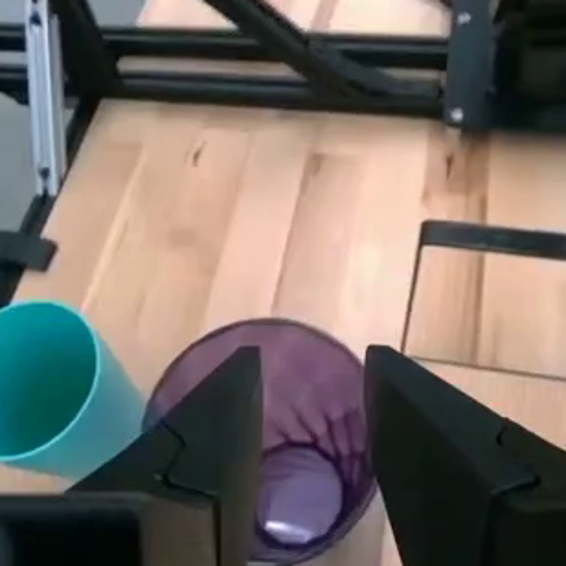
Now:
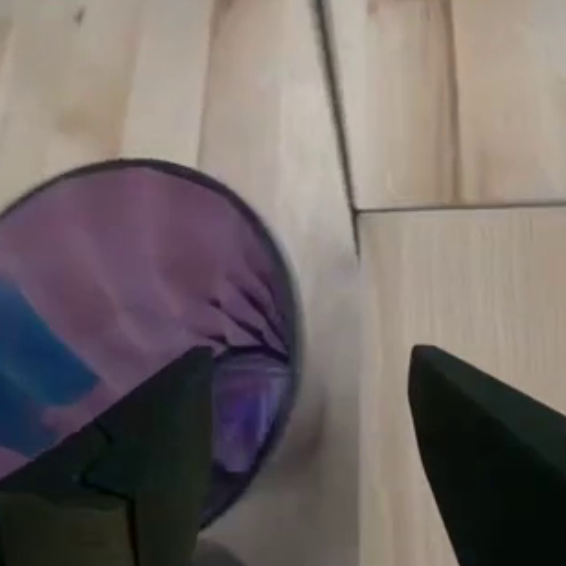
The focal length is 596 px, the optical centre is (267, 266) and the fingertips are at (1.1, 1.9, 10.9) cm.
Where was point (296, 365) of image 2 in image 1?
[353, 478]
